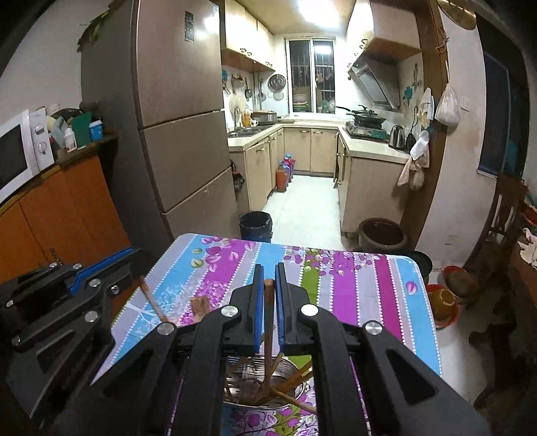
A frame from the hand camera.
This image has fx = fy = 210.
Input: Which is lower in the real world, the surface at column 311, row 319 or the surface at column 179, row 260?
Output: the surface at column 179, row 260
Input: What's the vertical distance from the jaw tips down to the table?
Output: 305 mm
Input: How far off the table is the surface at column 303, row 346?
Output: 332 mm
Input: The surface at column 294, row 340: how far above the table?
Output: 334 mm
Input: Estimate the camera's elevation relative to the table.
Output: 410 mm
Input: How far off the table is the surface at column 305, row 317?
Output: 334 mm
